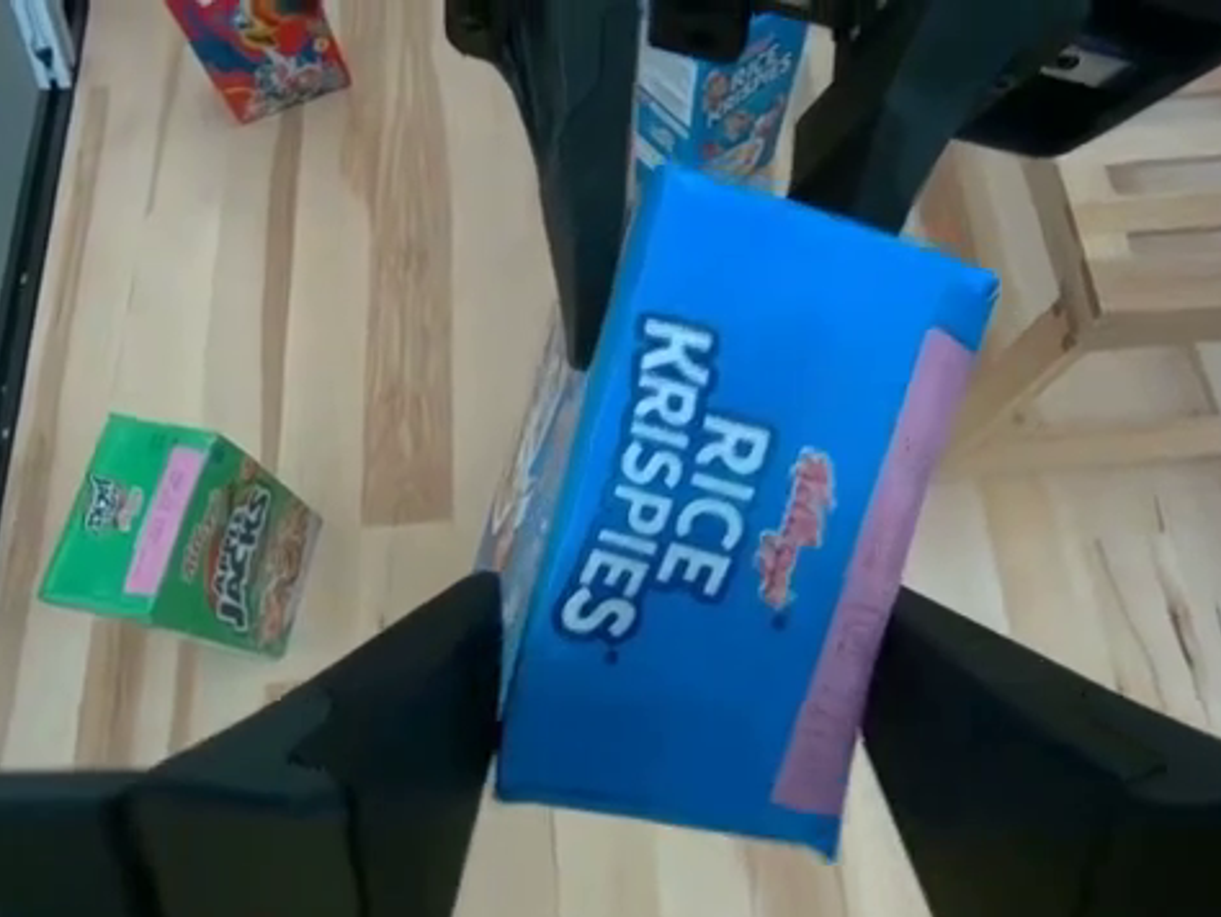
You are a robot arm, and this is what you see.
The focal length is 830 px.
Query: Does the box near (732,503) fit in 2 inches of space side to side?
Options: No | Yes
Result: Yes
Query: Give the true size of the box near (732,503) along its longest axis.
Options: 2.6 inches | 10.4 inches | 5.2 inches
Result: 2.6 inches
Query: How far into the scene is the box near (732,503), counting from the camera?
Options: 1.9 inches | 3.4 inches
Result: 3.4 inches
